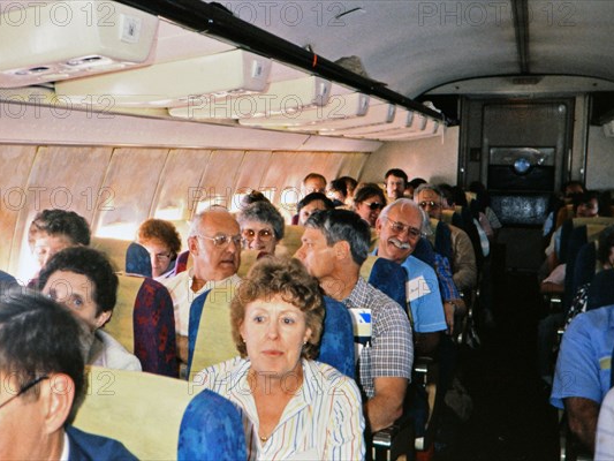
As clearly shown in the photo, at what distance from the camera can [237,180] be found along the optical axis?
8814mm

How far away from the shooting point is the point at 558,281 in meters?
6.99

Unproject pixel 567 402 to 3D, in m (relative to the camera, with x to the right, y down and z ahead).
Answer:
(1.20, 0.80, 3.48)

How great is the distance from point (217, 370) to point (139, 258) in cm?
172

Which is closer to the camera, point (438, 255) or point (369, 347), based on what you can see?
point (369, 347)

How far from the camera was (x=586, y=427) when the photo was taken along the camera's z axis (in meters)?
3.39

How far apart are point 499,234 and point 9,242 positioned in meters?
11.2

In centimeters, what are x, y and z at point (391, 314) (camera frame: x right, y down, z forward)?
(41, 41, 368)

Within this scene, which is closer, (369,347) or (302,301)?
(302,301)

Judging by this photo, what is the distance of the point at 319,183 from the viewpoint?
9689mm

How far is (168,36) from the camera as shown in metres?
3.23

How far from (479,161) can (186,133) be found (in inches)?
374

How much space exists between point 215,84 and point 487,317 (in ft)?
19.6

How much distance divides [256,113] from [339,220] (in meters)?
1.51

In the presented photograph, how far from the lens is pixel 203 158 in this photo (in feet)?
25.2

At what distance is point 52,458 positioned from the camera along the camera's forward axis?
178 cm

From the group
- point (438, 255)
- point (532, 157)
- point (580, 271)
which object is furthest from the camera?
point (532, 157)

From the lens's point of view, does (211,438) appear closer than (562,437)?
Yes

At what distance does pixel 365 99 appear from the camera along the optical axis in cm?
598

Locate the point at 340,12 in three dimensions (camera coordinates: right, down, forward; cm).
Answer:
(25, -162, 556)

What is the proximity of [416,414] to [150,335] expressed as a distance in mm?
1563

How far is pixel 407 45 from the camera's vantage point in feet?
26.7

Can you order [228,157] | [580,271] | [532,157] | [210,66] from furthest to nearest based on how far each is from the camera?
[532,157] > [228,157] > [580,271] > [210,66]
